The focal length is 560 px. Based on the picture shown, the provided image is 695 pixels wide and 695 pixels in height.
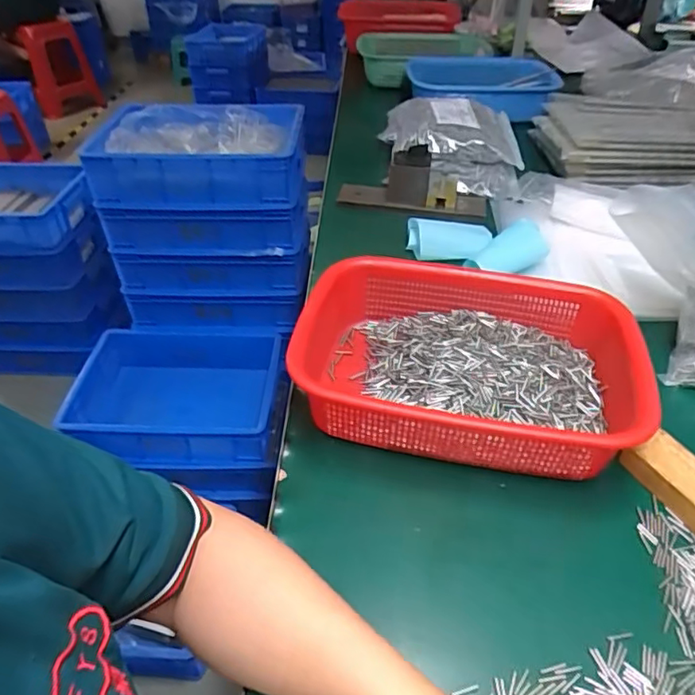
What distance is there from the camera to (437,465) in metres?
0.46

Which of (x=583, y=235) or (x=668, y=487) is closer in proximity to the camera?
(x=668, y=487)

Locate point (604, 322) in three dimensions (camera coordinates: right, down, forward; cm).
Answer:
(24.0, -2.3, 52.5)

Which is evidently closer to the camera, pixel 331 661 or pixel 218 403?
pixel 331 661

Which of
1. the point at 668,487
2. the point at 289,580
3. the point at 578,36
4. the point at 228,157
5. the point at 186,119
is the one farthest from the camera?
the point at 578,36

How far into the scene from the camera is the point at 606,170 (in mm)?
862

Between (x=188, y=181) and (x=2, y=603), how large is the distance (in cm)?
97.6

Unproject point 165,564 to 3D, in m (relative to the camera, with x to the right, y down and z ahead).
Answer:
(-0.106, 0.125, 0.326)

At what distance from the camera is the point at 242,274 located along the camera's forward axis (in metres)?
1.21

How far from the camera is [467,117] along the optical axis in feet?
2.88

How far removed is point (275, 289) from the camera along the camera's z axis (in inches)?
48.09

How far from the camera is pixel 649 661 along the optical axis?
350 mm

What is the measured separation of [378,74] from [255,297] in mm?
566

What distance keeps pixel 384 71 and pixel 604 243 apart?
73.1cm

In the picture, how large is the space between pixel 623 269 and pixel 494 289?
0.832 ft

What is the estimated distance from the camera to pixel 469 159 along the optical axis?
2.784 feet

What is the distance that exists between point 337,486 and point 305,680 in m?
0.17

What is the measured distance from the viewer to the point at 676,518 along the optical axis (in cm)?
42.5

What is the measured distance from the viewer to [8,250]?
137.6cm

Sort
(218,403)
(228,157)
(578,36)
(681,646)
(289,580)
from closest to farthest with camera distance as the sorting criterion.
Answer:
1. (289,580)
2. (681,646)
3. (228,157)
4. (218,403)
5. (578,36)

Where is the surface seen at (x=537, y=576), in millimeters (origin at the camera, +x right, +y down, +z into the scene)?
(133, 160, 394)

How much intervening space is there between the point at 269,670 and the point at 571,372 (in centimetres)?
36.2

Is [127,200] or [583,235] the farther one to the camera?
[127,200]
